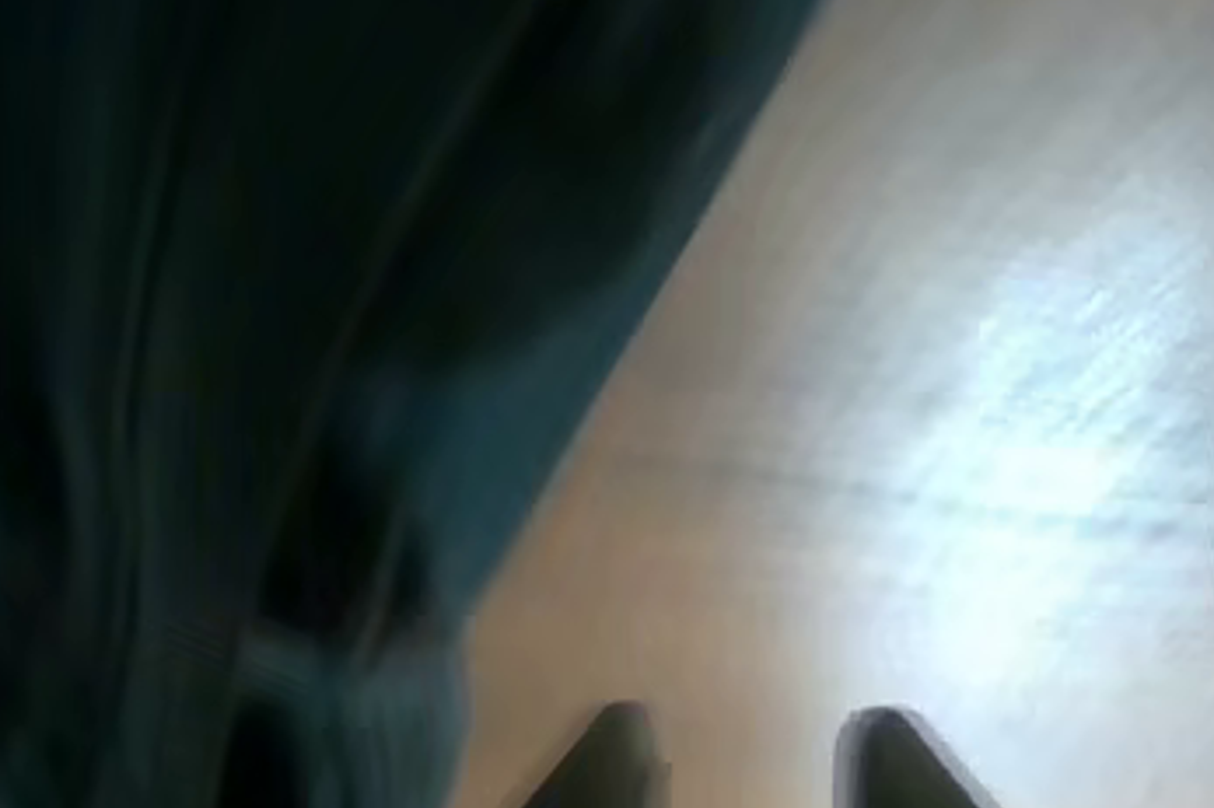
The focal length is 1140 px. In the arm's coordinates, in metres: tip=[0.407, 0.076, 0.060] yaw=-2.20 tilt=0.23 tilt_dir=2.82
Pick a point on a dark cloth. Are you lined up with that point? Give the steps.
Dark cloth: pixel (201, 92)
Where the gripper would land: (712, 301)
Offset right in the image ≈ -0.057 m
Offset up in the image ≈ 0.032 m
Image right, in the arm's axes = (cos(yaw), sin(yaw)) = (cos(-2.20), sin(-2.20)) = (-0.589, -0.808)
Image up, in the arm's axes = (-sin(yaw), cos(yaw)) = (0.808, -0.589)
Move = offset right × image right + offset up × image up = -0.057 × (-0.589, -0.808) + 0.032 × (0.808, -0.589) = (0.059, 0.027) m
Goal = tip + move = (0.407, 0.076) + (0.059, 0.027) = (0.466, 0.103) m
Length of the move = √(0.059² + 0.027²) = 0.065 m
Lined up (within 0.02 m)? 0.065 ≥ 0.02, so no
